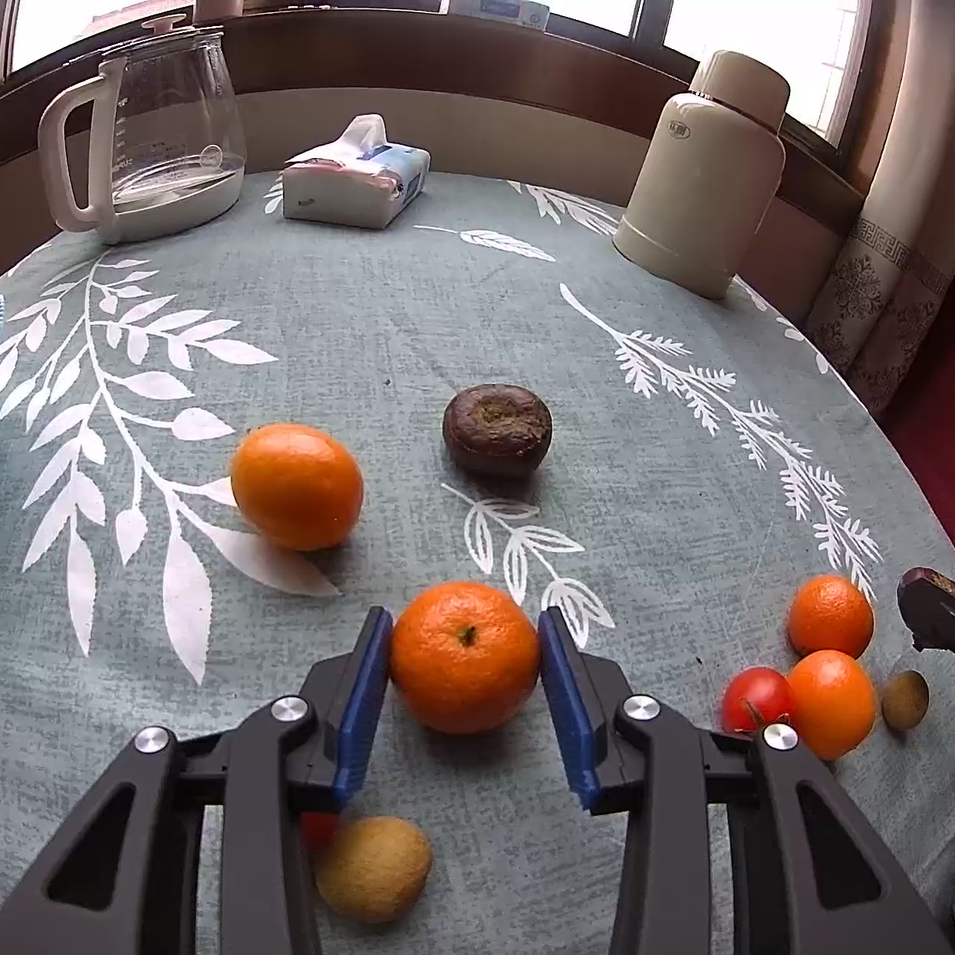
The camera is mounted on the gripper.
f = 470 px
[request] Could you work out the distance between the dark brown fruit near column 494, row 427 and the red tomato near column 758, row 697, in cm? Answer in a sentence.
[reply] The dark brown fruit near column 494, row 427 and the red tomato near column 758, row 697 sit about 13.2 cm from each other.
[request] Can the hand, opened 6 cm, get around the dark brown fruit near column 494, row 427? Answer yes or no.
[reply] Yes.
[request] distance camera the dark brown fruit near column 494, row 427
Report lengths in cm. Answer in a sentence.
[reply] The camera sees the dark brown fruit near column 494, row 427 at a depth of 16.8 cm.
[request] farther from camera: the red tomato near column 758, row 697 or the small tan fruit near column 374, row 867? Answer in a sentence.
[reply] Checking the red tomato near column 758, row 697 against the small tan fruit near column 374, row 867, the farther from the camera turns out to be the red tomato.
